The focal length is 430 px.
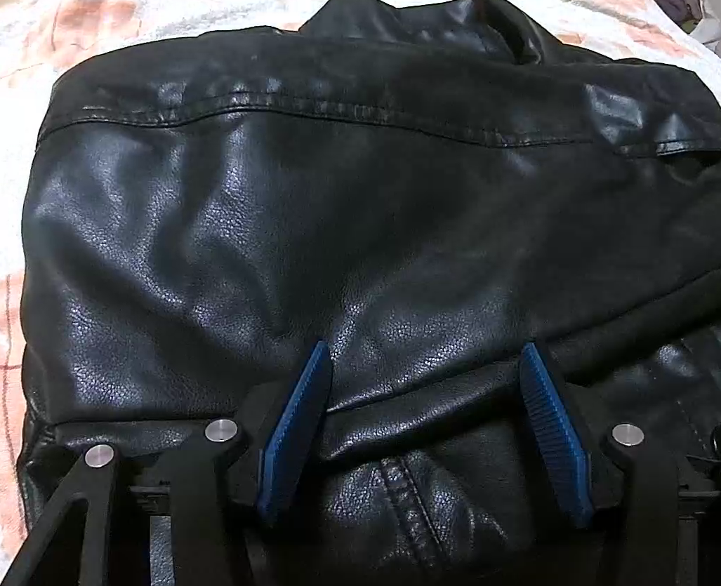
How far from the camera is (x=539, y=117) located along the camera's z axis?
6.99 inches

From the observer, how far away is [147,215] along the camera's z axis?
0.123 m

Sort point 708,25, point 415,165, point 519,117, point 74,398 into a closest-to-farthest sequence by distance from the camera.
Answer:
point 74,398, point 415,165, point 519,117, point 708,25

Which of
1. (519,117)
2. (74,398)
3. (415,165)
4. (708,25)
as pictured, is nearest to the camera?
(74,398)

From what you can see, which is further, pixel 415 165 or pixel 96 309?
pixel 415 165

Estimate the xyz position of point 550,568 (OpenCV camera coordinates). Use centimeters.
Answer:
(5.0, 8.1, 9.7)

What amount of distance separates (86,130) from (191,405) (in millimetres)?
113

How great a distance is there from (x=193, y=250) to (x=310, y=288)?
0.121 feet

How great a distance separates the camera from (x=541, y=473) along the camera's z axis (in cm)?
11.8

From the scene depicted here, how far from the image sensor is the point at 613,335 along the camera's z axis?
0.422 ft

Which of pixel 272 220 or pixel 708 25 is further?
pixel 708 25

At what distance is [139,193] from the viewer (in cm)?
12.6

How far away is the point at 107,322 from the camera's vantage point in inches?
4.25

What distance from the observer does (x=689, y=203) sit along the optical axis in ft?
0.544

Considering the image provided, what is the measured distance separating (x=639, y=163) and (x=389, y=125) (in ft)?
0.441

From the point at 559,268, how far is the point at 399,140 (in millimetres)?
74

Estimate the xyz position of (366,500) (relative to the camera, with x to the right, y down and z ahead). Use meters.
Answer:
(0.000, 0.059, 0.114)

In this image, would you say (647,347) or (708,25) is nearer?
(647,347)

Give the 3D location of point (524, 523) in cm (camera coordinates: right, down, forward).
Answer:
(4.5, 6.9, 10.7)

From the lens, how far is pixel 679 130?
188mm

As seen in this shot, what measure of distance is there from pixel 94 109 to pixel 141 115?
26 millimetres

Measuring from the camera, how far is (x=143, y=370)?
0.101 meters

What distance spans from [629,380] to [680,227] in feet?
0.257
